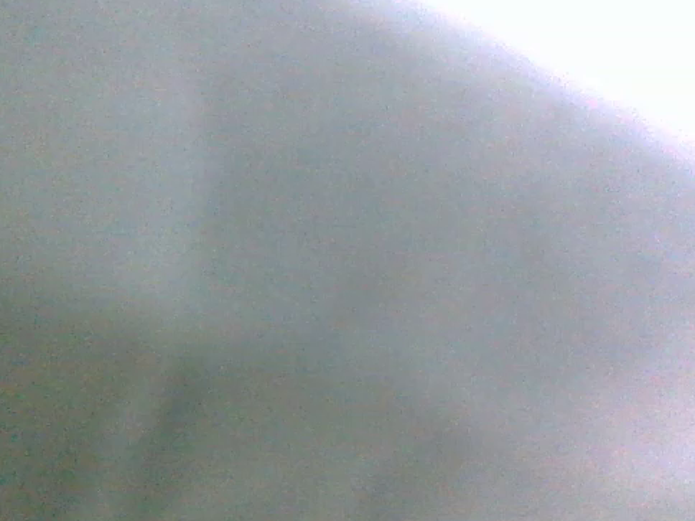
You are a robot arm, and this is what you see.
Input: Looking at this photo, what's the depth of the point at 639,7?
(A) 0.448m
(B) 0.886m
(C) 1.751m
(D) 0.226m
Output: (D)
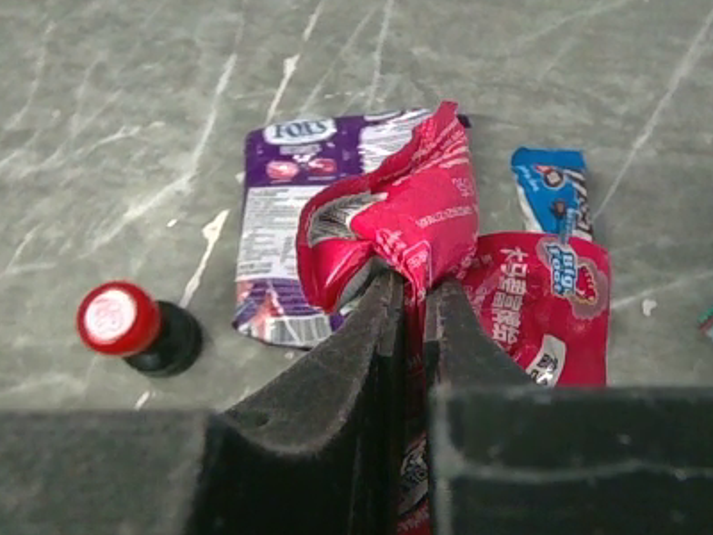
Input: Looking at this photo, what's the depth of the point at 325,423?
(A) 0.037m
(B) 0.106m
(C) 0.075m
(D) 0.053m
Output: (C)
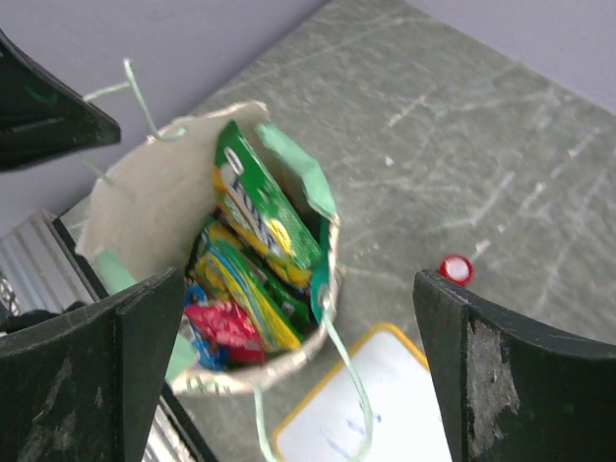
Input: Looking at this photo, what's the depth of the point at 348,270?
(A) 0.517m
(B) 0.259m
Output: (A)
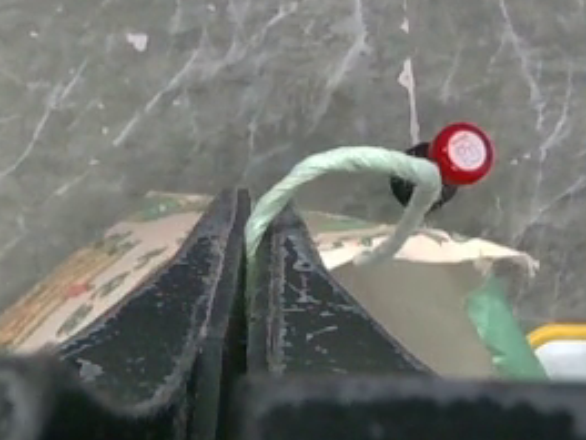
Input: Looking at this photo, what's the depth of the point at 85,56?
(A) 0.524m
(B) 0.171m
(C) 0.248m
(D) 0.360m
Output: (A)
